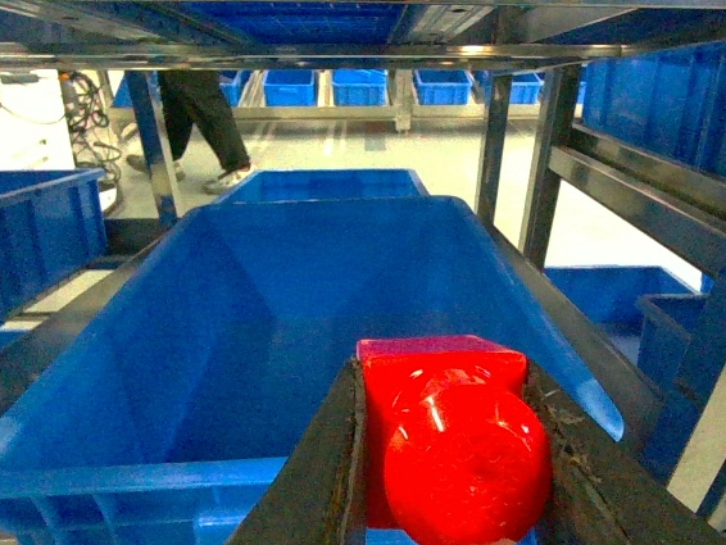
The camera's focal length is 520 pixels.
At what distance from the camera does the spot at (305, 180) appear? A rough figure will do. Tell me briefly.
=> Along the camera's viewing axis, the spot at (305, 180) is 108 cm out.
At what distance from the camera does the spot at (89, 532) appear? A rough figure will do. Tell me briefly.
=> Along the camera's viewing axis, the spot at (89, 532) is 25 cm out.
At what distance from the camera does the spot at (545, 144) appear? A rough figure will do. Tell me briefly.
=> Along the camera's viewing axis, the spot at (545, 144) is 97 cm out.
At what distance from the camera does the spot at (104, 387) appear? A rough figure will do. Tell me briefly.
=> Along the camera's viewing axis, the spot at (104, 387) is 36 cm out.
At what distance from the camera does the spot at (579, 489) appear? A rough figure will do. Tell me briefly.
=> Along the camera's viewing axis, the spot at (579, 489) is 7 cm out.
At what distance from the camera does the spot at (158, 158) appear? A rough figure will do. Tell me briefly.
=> Along the camera's viewing axis, the spot at (158, 158) is 103 cm out.
